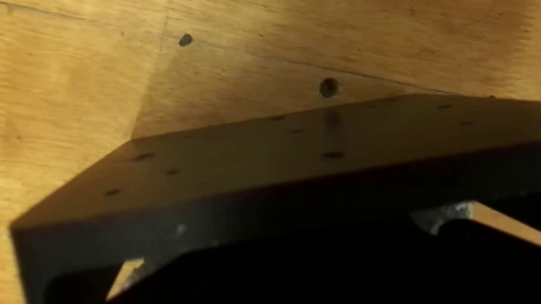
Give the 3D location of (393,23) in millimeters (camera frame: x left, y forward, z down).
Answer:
(-57, 224, -60)

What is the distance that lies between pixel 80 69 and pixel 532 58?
0.211 meters

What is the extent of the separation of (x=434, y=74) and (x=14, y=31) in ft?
0.634

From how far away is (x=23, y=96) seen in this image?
212 millimetres

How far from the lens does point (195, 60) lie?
218mm

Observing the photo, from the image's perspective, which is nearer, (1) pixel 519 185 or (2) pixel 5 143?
(1) pixel 519 185

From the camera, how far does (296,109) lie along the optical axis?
0.227m

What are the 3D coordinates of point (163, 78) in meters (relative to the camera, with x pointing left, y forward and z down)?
(0.049, 0.217, -0.034)

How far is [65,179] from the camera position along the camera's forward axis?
219mm

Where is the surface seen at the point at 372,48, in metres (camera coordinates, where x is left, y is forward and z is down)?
(-0.047, 0.225, -0.048)

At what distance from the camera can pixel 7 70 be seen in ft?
0.687

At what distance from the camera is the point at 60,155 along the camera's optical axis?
8.57 inches

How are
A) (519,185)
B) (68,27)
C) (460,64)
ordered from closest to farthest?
(519,185) → (68,27) → (460,64)

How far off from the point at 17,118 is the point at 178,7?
0.089 m

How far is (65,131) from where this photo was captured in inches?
8.51

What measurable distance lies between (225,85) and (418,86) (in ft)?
0.298

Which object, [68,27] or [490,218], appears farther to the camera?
[490,218]

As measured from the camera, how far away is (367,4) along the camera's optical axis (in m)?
0.222

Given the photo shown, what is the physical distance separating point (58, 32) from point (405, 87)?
16.2cm

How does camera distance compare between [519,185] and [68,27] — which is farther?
[68,27]

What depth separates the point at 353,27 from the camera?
0.731 feet

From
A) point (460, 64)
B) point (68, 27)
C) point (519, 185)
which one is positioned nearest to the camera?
point (519, 185)
